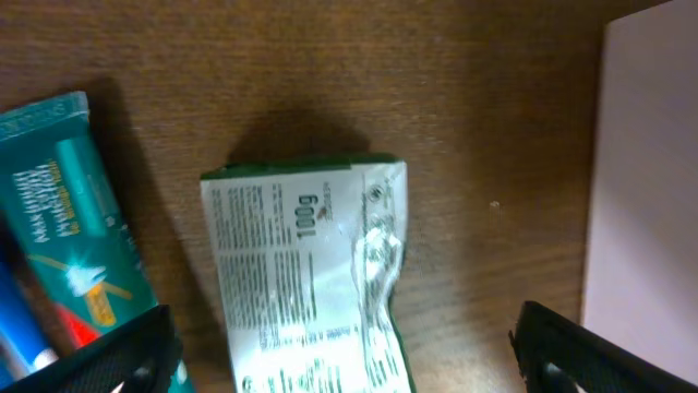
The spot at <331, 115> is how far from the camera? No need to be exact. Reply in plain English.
The distance from the camera to the spot at <331, 115> is 5 in.
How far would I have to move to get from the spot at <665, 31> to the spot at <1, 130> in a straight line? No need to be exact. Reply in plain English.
The estimated distance from the spot at <1, 130> to the spot at <665, 31> is 8 in.
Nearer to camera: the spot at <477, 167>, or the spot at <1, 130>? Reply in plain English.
Of the spot at <477, 167> and the spot at <1, 130>, the one in front from the camera's view is the spot at <1, 130>.
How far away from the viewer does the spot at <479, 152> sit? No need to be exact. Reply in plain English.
From where the picture was taken, the spot at <479, 152> is about 5 in away.
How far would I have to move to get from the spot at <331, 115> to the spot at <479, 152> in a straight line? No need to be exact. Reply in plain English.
The distance of the spot at <331, 115> from the spot at <479, 152> is about 2 in.
